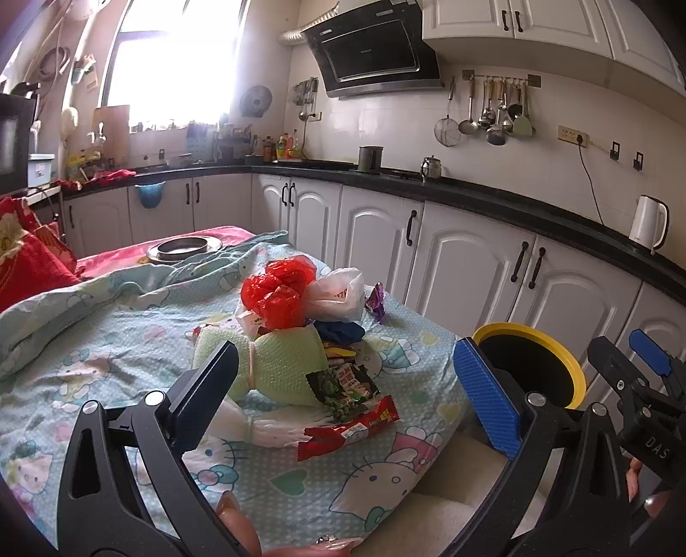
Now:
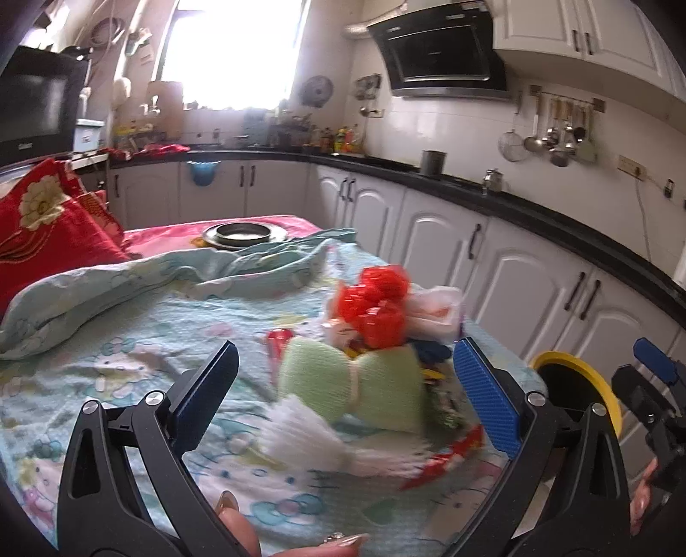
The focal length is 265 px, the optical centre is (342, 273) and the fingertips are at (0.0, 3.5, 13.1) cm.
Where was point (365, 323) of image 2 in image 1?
[261, 308]
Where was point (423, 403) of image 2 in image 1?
[323, 378]
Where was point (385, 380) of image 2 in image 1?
[280, 357]
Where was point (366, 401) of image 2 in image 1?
[262, 376]
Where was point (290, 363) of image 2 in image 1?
[199, 348]
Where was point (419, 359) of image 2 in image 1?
[321, 338]
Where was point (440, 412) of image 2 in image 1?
[340, 385]
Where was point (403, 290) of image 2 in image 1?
[306, 277]
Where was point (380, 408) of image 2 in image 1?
[276, 383]
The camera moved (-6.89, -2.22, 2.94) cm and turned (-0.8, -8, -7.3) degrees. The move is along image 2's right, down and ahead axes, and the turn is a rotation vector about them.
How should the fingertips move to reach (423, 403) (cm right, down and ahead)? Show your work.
Match in image 1: (323, 378)
Lens distortion: too large to triangulate
Depth by eye ≈ 20.2 cm
Right of the camera ≈ 7.1 cm
Down from the camera ≈ 11.4 cm
Offset = (right, down, depth) − fingertips = (7.1, 11.4, 20.2) − (0.0, 3.5, 13.1) = (7.1, 7.9, 7.1) cm
Between the fingers? no
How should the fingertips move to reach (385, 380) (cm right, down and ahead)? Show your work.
Match in image 1: (280, 357)
Lens distortion: too large to triangulate
Depth by eye ≈ 20.5 cm
Right of the camera ≈ 3.5 cm
Down from the camera ≈ 8.9 cm
Offset = (right, down, depth) − fingertips = (3.5, 8.9, 20.5) − (0.0, 3.5, 13.1) = (3.5, 5.4, 7.4) cm
Between the fingers? no
